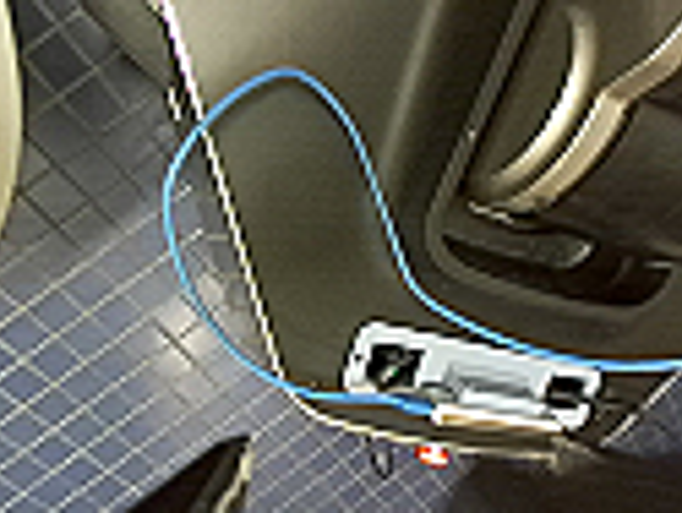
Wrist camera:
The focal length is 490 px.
Question: depth check: the small white connector located at (471,390) beyond the point at (335,57)? Reply YES or NO.
Answer: YES

Question: depth check: the point at (95,482) beyond the point at (57,231)? Reply YES or NO.
Answer: YES

Question: depth check: the point at (619,62) beyond the point at (477,341)? Reply YES or NO.
Answer: NO

Question: depth check: the point at (270,171) beyond the point at (586,352)? Reply YES or NO.
Answer: NO

Question: Could you tell me how far apart the small white connector located at (471,390) and the point at (270,171) really are (cm)? Digits only.
Answer: 20.4

Question: What is the Euclidean distance between the point at (335,57) and the point at (586,352) (cm)? Digits only.
Answer: 30.1

Question: need distance the point at (619,62) to the point at (95,482)
Measure in cm. Digits only.
Answer: 81.3

